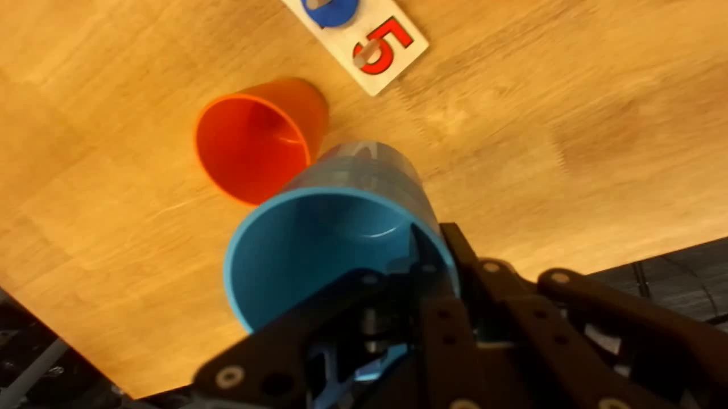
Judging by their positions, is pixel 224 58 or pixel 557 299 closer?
pixel 557 299

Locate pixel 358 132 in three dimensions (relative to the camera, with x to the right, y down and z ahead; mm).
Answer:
(-6, -59, 335)

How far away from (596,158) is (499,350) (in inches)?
10.43

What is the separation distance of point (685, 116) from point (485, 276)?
253 millimetres

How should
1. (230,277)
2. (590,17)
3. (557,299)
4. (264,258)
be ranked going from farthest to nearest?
(590,17) → (264,258) → (230,277) → (557,299)

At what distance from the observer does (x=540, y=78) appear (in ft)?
0.943

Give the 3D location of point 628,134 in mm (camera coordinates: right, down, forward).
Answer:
(186, -51, 296)

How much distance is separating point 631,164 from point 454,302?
273 millimetres

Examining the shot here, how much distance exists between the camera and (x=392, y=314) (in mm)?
121

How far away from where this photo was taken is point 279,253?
0.179 m

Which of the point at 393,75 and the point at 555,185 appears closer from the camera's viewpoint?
the point at 393,75

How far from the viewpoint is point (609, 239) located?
13.47 inches

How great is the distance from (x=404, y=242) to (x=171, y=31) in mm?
250

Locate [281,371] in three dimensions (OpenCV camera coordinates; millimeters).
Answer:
(-17, 34, 86)

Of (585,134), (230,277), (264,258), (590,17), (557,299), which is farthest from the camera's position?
(585,134)

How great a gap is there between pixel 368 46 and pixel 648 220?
0.254 metres

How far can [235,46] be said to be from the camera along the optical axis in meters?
0.317

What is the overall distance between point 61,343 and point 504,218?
7.014ft

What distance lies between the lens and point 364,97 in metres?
0.319

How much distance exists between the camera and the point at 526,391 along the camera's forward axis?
0.083 m

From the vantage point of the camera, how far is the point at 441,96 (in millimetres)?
307

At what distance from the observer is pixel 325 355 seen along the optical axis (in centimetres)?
10.1
